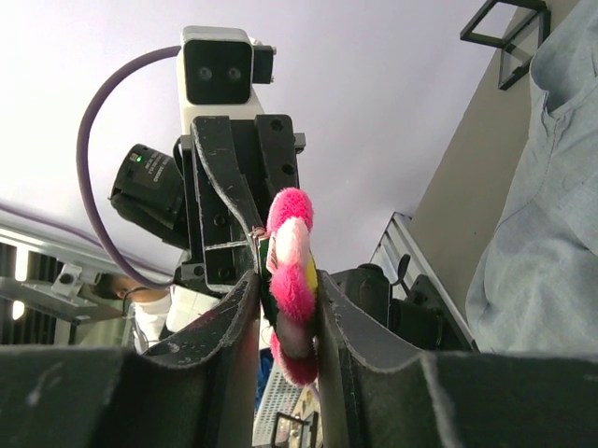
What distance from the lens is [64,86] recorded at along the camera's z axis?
24.23 inches

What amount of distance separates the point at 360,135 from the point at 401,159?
0.289ft

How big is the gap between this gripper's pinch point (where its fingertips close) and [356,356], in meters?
0.081

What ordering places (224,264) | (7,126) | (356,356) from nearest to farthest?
(356,356)
(224,264)
(7,126)

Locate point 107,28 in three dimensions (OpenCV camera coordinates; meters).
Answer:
(-0.306, -0.319, 0.580)

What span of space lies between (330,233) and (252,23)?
39.9 cm

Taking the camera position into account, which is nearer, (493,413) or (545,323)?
(493,413)

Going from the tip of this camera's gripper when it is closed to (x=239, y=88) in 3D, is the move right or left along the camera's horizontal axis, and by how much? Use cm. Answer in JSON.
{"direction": "left", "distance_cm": 3.4}

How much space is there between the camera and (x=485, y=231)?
1.395 ft

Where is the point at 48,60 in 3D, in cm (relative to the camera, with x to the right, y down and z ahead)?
(-41.5, -27.6, 59.8)

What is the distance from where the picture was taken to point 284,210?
0.394 feet

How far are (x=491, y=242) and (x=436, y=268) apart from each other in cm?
14.1

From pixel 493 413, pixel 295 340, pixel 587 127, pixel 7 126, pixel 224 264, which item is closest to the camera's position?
pixel 493 413

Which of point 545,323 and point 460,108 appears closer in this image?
point 545,323

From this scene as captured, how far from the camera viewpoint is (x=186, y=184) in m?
0.225

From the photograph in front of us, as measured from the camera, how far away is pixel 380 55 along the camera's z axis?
595 mm

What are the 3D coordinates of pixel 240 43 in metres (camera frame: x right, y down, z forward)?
(-0.035, -0.110, 0.217)

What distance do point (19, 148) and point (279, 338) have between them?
2.521 ft

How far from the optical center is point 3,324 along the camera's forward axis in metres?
3.137

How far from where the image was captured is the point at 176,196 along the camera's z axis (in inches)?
11.13

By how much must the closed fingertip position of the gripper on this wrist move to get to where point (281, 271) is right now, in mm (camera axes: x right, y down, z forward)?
(-1, -7, -39)

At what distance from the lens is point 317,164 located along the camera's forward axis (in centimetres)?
67.9

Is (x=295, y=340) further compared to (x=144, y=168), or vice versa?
(x=144, y=168)

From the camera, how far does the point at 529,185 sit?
1.178 ft

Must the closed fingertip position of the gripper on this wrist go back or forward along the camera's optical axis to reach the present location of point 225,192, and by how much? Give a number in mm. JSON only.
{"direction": "forward", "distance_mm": 34}

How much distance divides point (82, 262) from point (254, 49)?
680mm

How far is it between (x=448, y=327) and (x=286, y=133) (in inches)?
12.65
